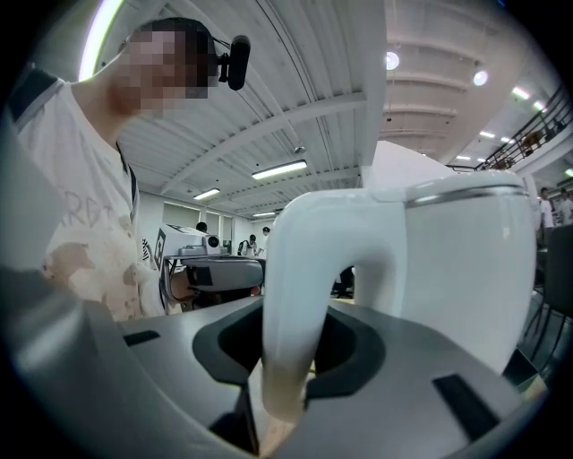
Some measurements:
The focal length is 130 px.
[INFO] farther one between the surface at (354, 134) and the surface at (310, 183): The surface at (310, 183).
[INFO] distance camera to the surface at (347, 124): 1.68 m.
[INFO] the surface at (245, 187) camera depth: 4.02 m.
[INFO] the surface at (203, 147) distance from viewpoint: 2.06 m.
